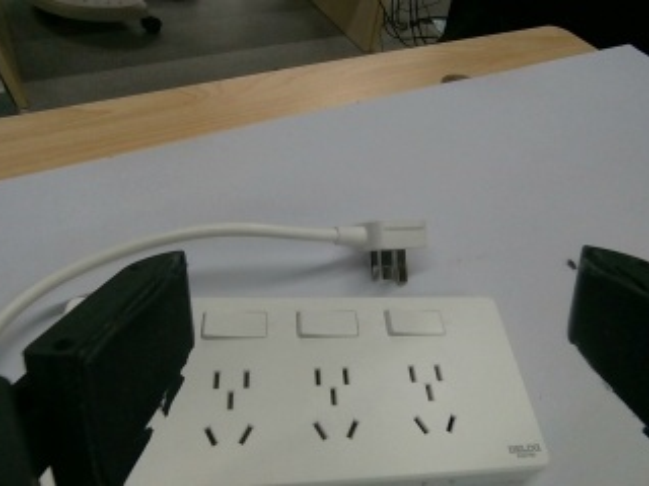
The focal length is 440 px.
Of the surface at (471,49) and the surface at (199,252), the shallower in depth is the surface at (199,252).
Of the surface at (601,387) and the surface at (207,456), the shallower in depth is the surface at (207,456).
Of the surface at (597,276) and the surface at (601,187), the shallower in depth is the surface at (597,276).
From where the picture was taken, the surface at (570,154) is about 37.4 cm away.
